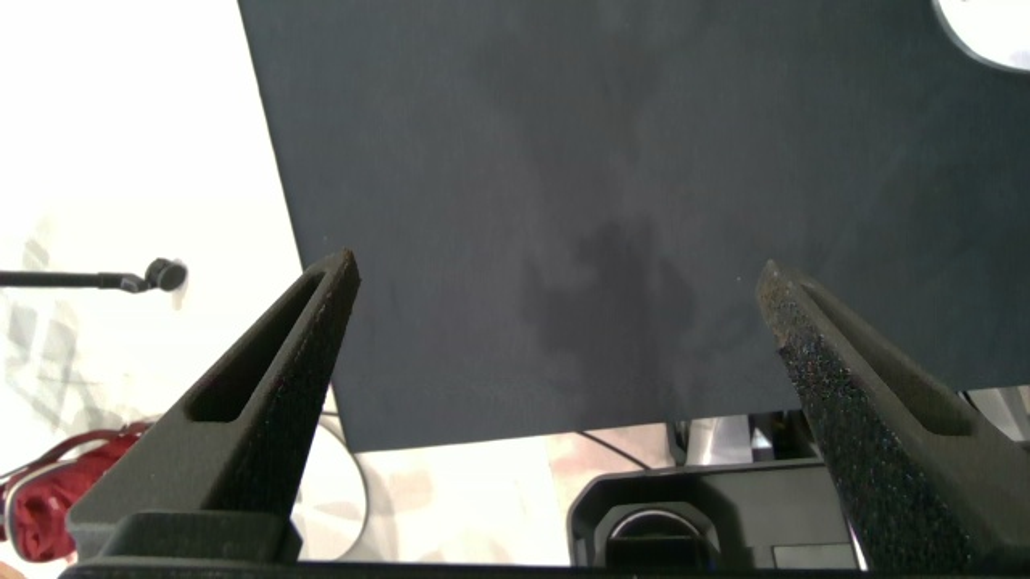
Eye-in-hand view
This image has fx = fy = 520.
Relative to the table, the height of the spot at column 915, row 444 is 34.0 centimeters.
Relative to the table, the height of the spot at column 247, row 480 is 35.9 centimeters.
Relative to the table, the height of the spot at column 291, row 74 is 0.0 centimeters.
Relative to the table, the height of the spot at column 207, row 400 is 35.3 centimeters.
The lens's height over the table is 42.0 centimeters.
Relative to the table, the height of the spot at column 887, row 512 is 33.8 centimeters.
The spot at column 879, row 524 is 33.6 centimeters above the table.
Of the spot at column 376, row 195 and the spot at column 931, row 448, the spot at column 376, row 195 is lower.
